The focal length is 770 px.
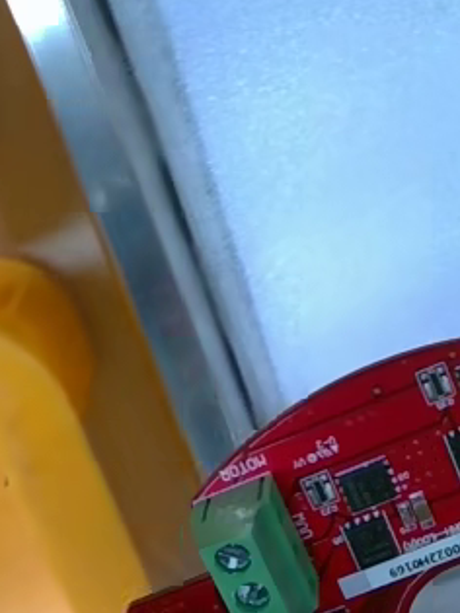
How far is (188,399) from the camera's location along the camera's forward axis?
0.181 meters

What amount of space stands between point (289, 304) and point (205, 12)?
0.072 m

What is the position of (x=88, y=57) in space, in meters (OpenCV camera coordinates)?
(-0.027, -0.048, 0.156)

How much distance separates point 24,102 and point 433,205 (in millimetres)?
102

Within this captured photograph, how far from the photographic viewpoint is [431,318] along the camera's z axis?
0.204 metres

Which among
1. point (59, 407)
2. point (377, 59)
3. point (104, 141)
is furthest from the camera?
point (377, 59)

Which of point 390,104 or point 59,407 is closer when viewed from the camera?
point 59,407

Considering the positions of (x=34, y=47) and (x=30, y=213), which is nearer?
(x=34, y=47)

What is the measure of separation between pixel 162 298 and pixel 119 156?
3.2cm

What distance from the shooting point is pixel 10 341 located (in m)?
0.131

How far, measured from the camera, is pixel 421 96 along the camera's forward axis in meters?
0.187

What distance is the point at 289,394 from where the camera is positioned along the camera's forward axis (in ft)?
0.681

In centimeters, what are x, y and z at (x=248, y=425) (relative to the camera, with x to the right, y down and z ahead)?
(0.5, 3.2, 20.2)

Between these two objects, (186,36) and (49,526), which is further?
(186,36)

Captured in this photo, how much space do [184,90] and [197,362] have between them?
0.063 m

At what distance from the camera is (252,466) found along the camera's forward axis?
98 millimetres

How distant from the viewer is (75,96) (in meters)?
0.157

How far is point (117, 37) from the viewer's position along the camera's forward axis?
0.591 feet

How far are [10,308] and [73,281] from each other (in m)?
0.033

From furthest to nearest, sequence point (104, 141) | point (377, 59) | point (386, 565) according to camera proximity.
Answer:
point (377, 59) → point (104, 141) → point (386, 565)

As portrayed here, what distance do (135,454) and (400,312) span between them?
8.2cm

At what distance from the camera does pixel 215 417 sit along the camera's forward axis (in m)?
0.183

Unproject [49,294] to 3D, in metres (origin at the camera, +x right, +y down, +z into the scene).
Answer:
(-0.044, -0.003, 0.192)
